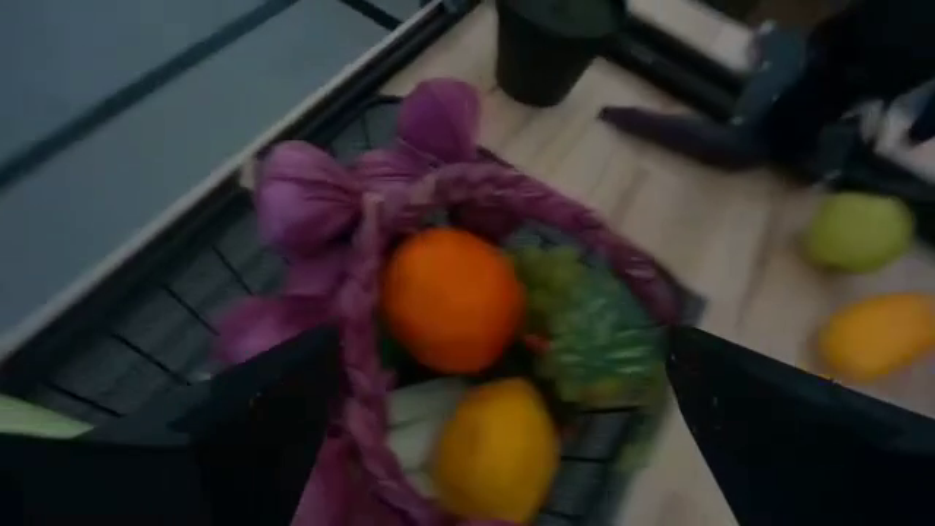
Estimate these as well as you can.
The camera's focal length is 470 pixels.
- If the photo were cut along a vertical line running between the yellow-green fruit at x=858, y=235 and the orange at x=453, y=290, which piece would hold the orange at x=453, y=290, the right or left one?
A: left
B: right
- A: left
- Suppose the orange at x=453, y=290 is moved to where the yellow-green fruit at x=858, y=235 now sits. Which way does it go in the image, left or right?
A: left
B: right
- B: right
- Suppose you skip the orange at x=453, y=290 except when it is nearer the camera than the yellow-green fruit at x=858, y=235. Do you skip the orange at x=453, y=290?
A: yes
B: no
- B: no
